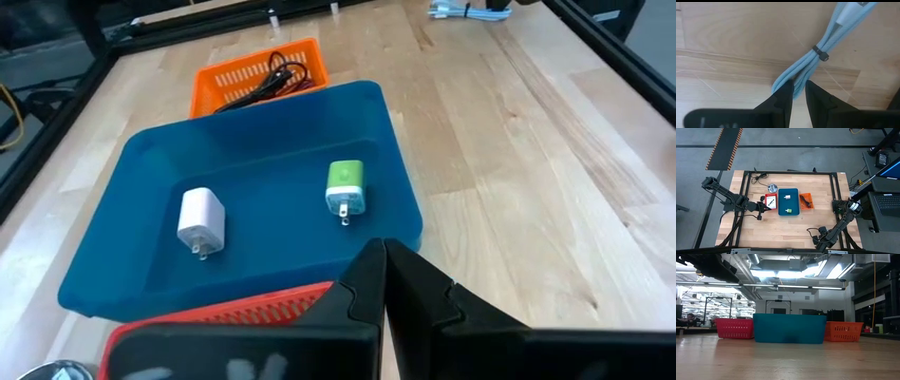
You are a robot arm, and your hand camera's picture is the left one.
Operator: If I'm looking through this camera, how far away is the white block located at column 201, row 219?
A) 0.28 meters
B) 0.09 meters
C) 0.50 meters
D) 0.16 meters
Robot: A)
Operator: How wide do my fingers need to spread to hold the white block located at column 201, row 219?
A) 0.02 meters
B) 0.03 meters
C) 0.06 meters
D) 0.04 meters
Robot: D)
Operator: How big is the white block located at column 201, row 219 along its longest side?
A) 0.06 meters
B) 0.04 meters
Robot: A)
